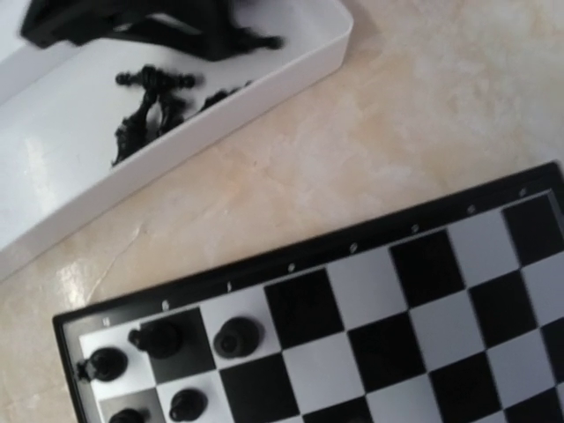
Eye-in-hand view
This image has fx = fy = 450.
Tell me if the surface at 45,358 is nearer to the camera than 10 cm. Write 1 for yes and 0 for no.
0

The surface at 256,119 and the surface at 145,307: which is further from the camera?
The surface at 256,119

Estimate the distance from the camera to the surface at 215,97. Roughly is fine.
24 cm

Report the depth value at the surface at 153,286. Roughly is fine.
22 cm

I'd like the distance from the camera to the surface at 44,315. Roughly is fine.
23 cm

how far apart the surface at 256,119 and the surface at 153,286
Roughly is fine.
11 cm

